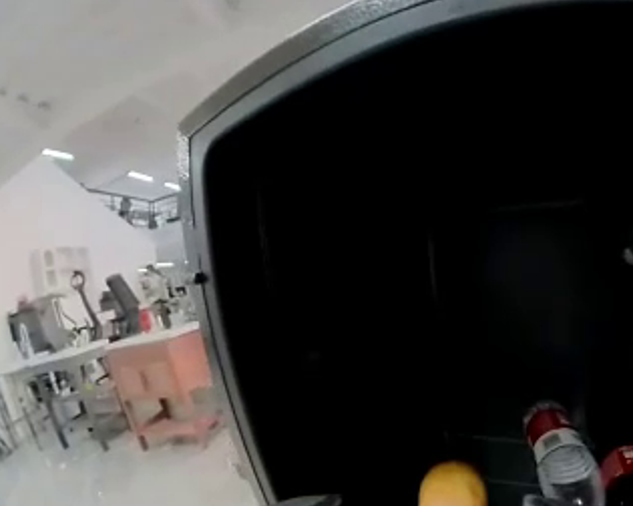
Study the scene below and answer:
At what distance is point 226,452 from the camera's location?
69.98 inches

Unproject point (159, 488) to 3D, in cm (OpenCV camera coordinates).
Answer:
(-111.7, 134.1, 158.4)

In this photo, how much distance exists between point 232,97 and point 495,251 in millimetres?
348

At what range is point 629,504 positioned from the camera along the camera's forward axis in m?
0.10

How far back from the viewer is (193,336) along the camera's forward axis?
215.9 cm

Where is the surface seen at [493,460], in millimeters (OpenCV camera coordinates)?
(253, 311, 330)

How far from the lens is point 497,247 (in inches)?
14.47

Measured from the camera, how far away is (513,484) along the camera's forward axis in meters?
0.29

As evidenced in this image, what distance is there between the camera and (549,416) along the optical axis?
25.8 cm

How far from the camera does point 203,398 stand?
211.5 centimetres

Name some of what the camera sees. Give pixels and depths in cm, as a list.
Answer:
- open black fridge (346, 336): 29.2 cm

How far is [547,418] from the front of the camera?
0.26 metres
